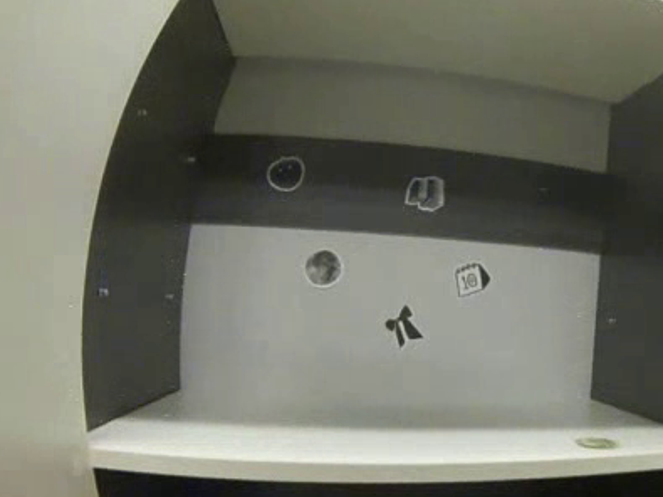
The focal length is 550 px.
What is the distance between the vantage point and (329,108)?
63.9 cm

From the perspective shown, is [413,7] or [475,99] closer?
[413,7]

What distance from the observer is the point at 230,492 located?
0.592m

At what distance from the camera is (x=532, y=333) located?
1.988ft

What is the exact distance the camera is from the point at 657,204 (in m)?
0.479

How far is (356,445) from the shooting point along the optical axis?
367 millimetres

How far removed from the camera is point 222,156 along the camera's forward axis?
25.07 inches

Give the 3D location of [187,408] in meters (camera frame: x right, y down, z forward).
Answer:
(-0.148, 0.153, 0.485)

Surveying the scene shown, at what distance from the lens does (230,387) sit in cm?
61.0

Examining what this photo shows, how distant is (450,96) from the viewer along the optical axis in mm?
637

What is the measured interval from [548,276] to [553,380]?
0.146 metres

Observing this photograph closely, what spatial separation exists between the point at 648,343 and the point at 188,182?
51.8 cm

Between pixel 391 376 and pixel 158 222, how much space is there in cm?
32.7

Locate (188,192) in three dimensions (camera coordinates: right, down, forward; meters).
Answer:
(-0.163, -0.073, 0.580)

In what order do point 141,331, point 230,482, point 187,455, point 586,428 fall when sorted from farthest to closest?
point 230,482
point 141,331
point 586,428
point 187,455

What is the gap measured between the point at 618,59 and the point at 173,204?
19.26 inches

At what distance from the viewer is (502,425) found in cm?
43.7

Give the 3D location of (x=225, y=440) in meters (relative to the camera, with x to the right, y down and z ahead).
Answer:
(-0.088, 0.147, 0.376)

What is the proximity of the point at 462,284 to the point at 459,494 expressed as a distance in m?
0.284

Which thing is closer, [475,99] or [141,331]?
[141,331]

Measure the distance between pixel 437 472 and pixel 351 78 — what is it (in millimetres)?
513

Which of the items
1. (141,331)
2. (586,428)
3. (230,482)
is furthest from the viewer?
(230,482)

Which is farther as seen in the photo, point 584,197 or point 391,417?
point 584,197
